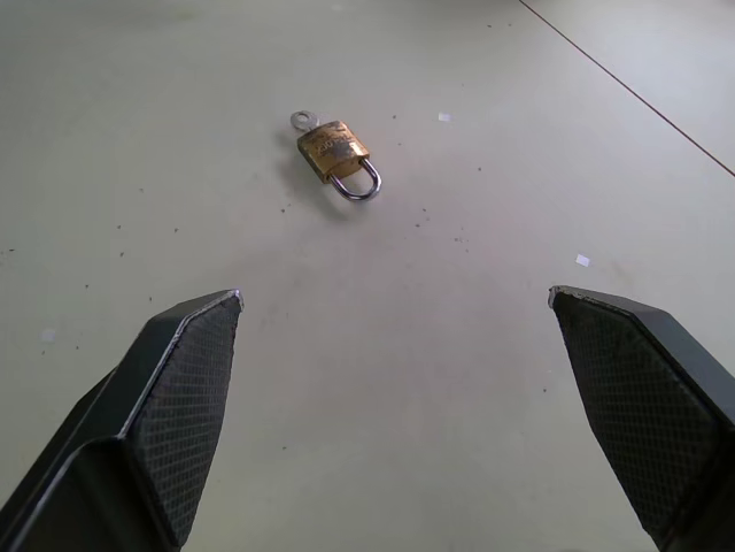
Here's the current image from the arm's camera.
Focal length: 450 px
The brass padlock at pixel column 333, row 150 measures 2.4 cm across.
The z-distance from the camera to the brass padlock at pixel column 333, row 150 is 19.7 cm.
